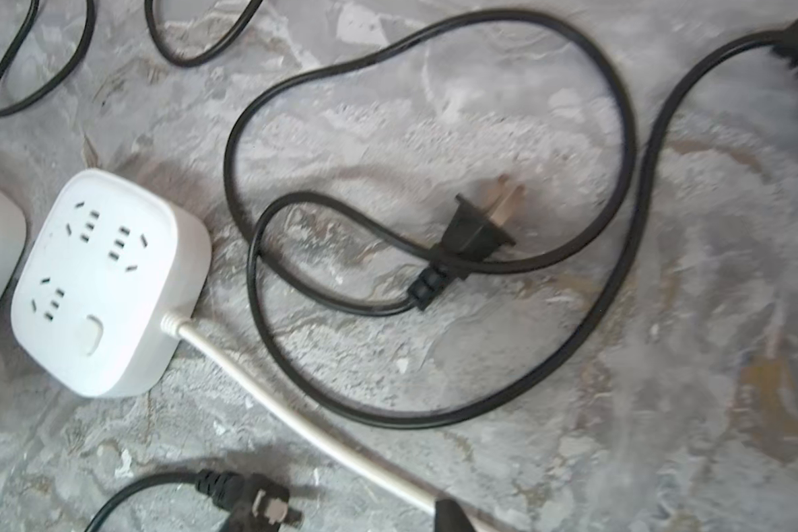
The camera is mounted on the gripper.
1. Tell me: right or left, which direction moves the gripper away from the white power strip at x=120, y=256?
right
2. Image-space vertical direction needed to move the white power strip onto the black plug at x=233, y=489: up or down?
down
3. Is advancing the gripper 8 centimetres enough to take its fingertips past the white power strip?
no
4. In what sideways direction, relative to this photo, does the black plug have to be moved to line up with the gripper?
right
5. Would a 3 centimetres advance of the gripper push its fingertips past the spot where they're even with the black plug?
no
